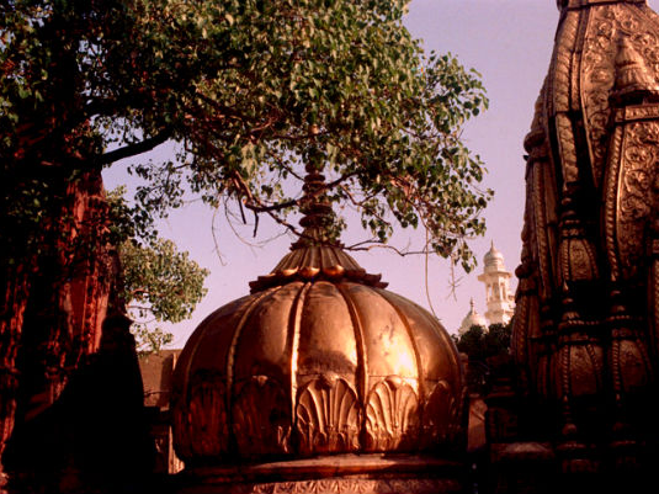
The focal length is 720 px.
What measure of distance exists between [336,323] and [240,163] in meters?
1.84

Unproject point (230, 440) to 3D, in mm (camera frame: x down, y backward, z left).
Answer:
(1275, -4759, 650)

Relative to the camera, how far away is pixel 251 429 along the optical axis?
4.67m

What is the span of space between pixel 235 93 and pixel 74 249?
2.37 meters

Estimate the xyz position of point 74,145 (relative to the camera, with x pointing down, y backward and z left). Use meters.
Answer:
(-1.02, -7.27, 2.56)

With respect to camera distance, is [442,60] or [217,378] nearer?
[217,378]

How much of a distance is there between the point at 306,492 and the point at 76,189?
4.97 meters

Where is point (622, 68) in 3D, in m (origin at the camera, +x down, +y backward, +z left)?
(-1.42, -5.73, -2.34)

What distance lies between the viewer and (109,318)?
6.37 meters

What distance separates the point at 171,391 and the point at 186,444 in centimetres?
49

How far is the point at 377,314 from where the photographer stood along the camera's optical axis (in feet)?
16.6

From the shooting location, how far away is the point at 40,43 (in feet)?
22.2

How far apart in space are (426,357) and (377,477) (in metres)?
0.94

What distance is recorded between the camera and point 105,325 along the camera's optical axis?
20.9ft

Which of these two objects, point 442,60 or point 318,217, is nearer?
point 318,217

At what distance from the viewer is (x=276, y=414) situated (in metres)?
4.63

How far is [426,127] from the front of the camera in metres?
7.48

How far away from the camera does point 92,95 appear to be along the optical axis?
717cm

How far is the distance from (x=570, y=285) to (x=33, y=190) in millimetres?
5119

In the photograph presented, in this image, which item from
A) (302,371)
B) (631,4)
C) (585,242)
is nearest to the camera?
(302,371)

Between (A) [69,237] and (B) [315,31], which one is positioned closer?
(B) [315,31]

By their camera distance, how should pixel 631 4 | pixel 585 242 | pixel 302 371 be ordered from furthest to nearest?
pixel 631 4, pixel 585 242, pixel 302 371

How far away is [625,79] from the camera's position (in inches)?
223
